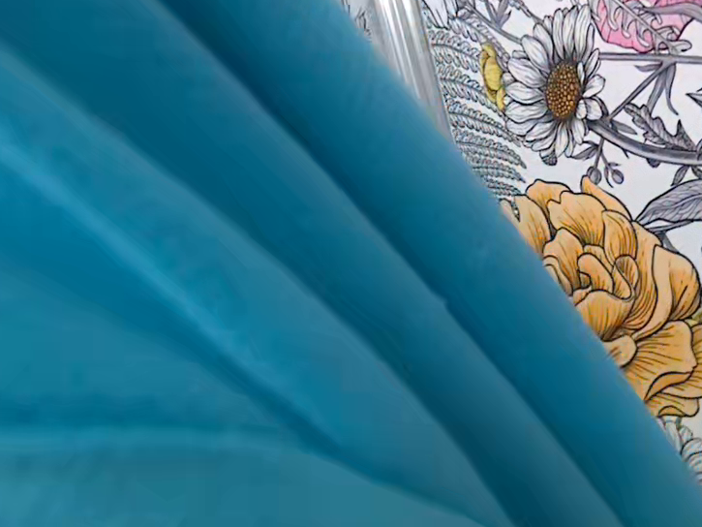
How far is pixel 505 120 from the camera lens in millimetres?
622

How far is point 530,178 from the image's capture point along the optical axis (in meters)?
0.61

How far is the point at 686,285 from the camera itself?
1.650 feet

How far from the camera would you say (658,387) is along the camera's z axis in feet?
1.81

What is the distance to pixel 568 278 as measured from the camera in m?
0.61

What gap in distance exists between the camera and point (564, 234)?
59.7 cm

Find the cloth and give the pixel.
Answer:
[31,221]

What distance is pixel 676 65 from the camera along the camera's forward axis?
460 mm
